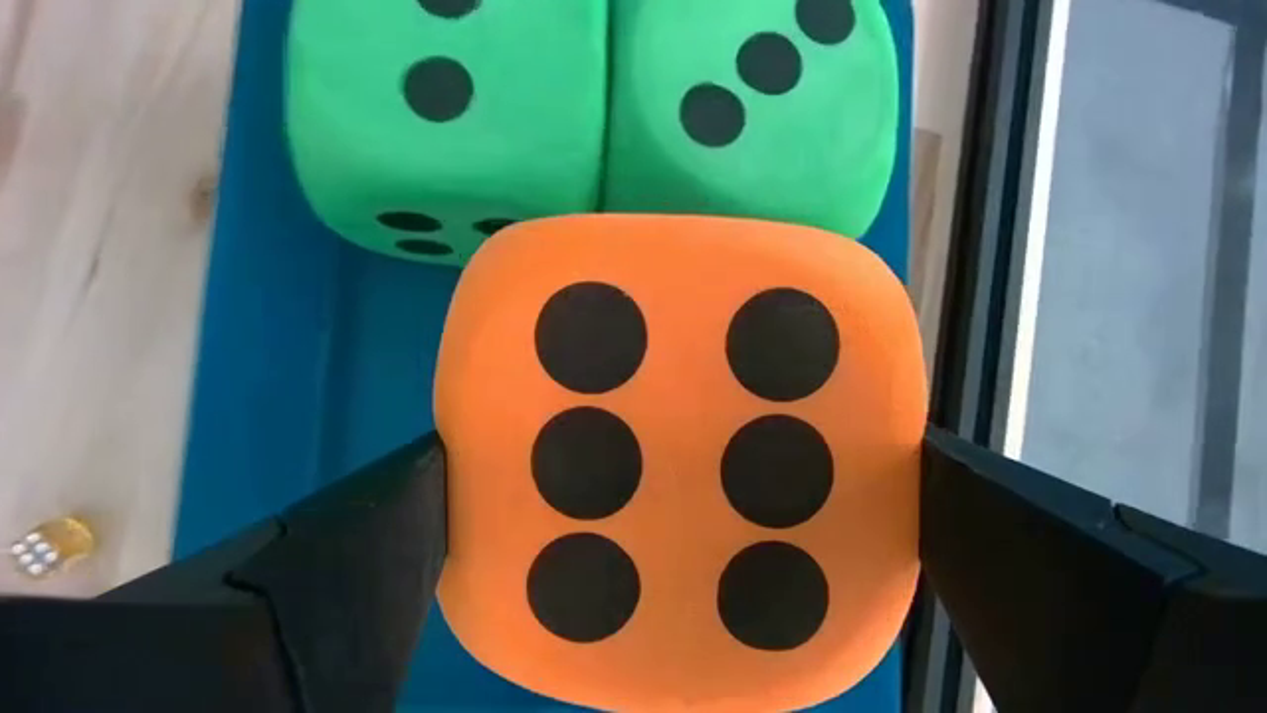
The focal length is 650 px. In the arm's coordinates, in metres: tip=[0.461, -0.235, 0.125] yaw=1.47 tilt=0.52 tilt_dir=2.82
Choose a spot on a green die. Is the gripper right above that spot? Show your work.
Green die: at (446, 90)
Spot straight below the gripper: (692, 461)
Offset right in the image ≈ -0.051 m
Offset up in the image ≈ 0.087 m
Image right, in the arm's axes = (cos(yaw), sin(yaw)) = (cos(1.47), sin(1.47)) = (0.101, 0.995)
Image up, in the arm's axes = (-sin(yaw), cos(yaw)) = (-0.995, 0.101)
Move = offset right × image right + offset up × image up = -0.051 × (0.101, 0.995) + 0.087 × (-0.995, 0.101) = (-0.092, -0.042) m
Goal = tip + move = (0.461, -0.235) + (-0.092, -0.042) = (0.369, -0.277) m
Length of the move = √((-0.092)² + (-0.042)²) = 0.101 m
Lined up (within 0.02 m)? 0.101 ≥ 0.02, so no
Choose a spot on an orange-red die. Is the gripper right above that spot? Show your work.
Orange-red die: at (680, 373)
Spot straight below the gripper: (692, 461)
Offset right in the image ≈ -0.004 m
Offset up in the image ≈ 0.014 m
Image right, in the arm's axes = (cos(yaw), sin(yaw)) = (cos(1.47), sin(1.47)) = (0.101, 0.995)
Image up, in the arm's axes = (-sin(yaw), cos(yaw)) = (-0.995, 0.101)
Move = offset right × image right + offset up × image up = -0.004 × (0.101, 0.995) + 0.014 × (-0.995, 0.101) = (-0.014, -0.003) m
Goal = tip + move = (0.461, -0.235) + (-0.014, -0.003) = (0.447, -0.238) m
Length of the move = √((-0.014)² + (-0.003)²) = 0.014 m
Lined up (within 0.02 m)? 0.014 < 0.02, so yes
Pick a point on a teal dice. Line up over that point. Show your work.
Teal dice: at (489, 111)
Spot straight below the gripper: (692, 461)
Offset right in the image ≈ -0.040 m
Offset up in the image ≈ 0.082 m
Image right, in the arm's axes = (cos(yaw), sin(yaw)) = (cos(1.47), sin(1.47)) = (0.101, 0.995)
Image up, in the arm's axes = (-sin(yaw), cos(yaw)) = (-0.995, 0.101)
Move = offset right × image right + offset up × image up = -0.040 × (0.101, 0.995) + 0.082 × (-0.995, 0.101) = (-0.086, -0.032) m
Goal = tip + move = (0.461, -0.235) + (-0.086, -0.032) = (0.375, -0.267) m
Length of the move = √((-0.086)² + (-0.032)²) = 0.092 m
Lined up to begin with (within 0.02 m)? 0.092 ≥ 0.02, so no
